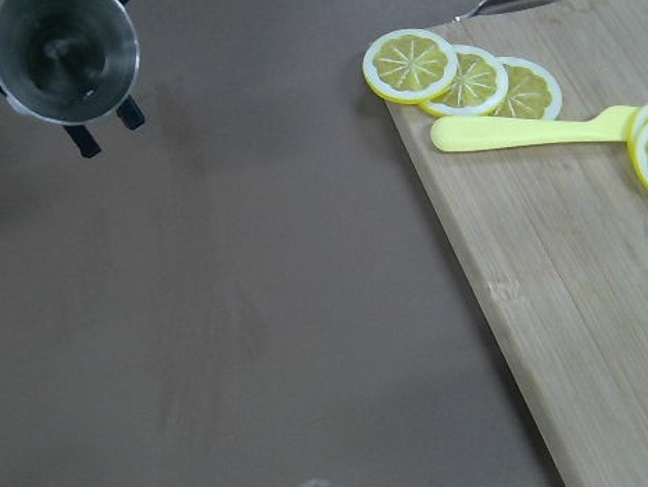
> Find the distance between point (329, 60) and point (386, 56). (Unit: centimeters)
~4.5 cm
> what is distance of point (333, 100) to the camera
(Unit: centimeters)
~42.8 cm
> Say the depth of point (641, 408). (Unit: centimeters)
~32.6 cm
> Guess how far point (11, 192) is from the lens. (Unit: centimeters)
~38.5 cm
> Q: distance between point (92, 192) and point (333, 100), in centimeters?
~16.6 cm
> What's the camera depth reading for point (329, 60), in centimeters?
~44.3 cm
> How do point (471, 472) and point (92, 192) compare, which is closer to the camera?
point (471, 472)
> Quick check: how far is point (471, 472) from point (11, 192), in centimeters?
~31.0 cm
